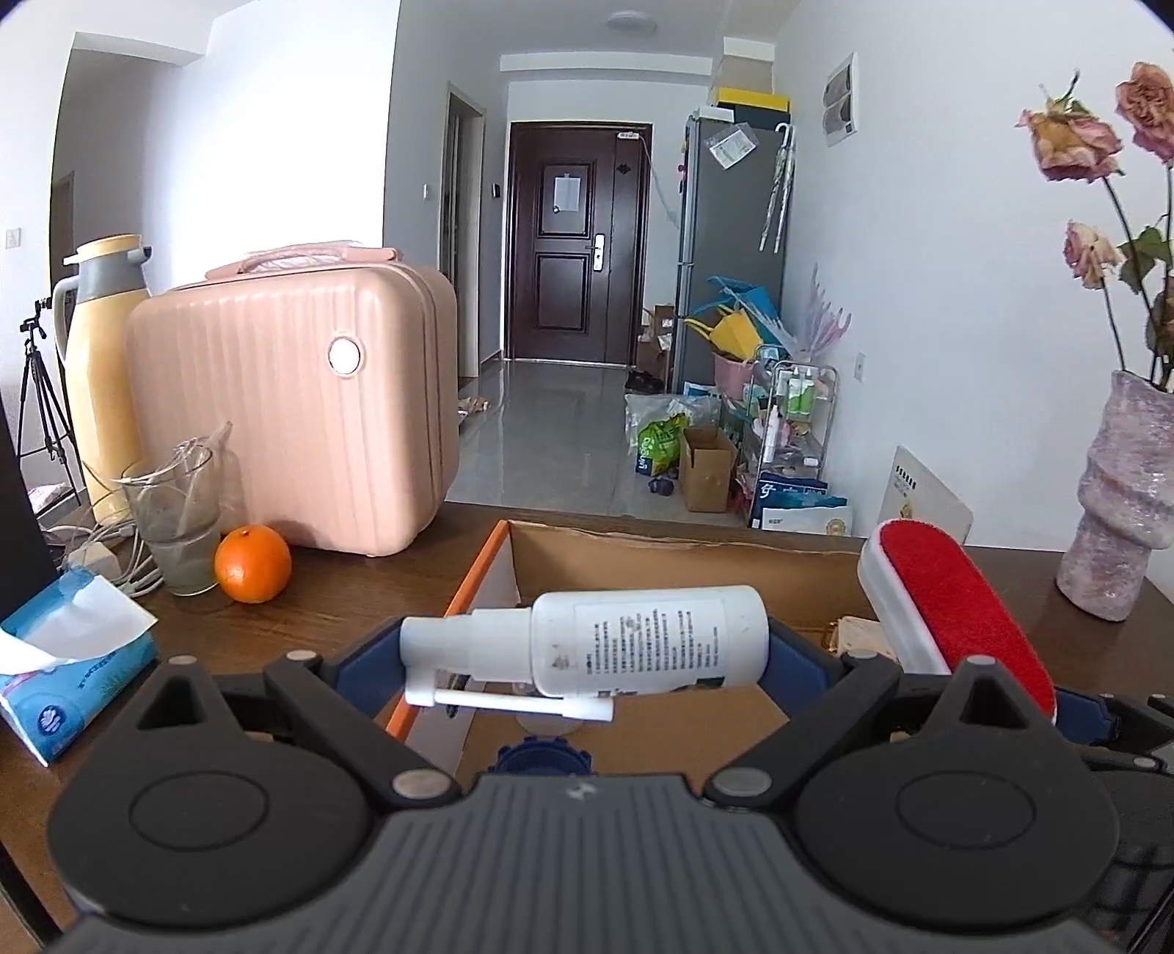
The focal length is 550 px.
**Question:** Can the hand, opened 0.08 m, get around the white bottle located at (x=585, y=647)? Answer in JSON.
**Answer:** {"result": true}

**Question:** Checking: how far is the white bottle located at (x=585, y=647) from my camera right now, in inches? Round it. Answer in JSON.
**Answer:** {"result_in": 5}

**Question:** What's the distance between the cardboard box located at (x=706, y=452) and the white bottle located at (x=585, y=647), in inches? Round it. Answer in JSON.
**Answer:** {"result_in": 82}

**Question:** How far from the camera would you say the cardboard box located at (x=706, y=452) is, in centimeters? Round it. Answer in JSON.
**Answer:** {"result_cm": 215}

